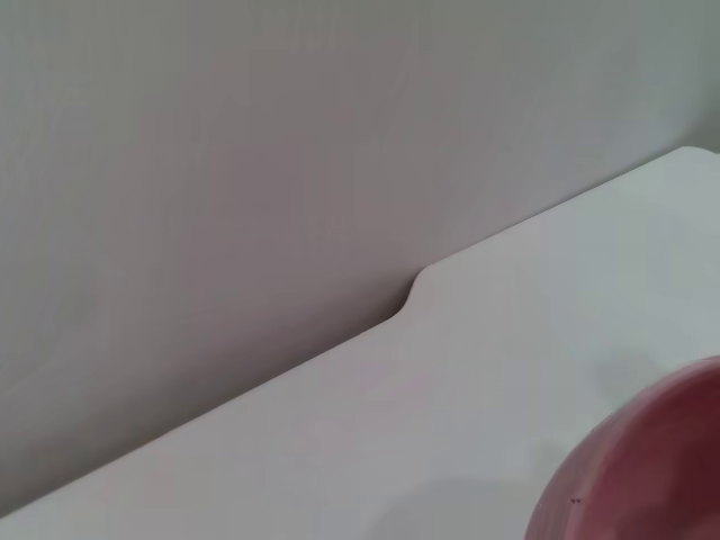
Guess how far the grey wall at (226, 169) is from the lens. -> Roughly 11.7 in.
What's the depth of the spot at pixel (495, 303) in this frame? -> About 17.3 in.
Give me the depth of the spot at pixel (203, 197). -> 11.7 in.
Could you estimate how much farther the spot at pixel (654, 145) is from the camera than the spot at pixel (140, 218)? -> By about 12.4 in.
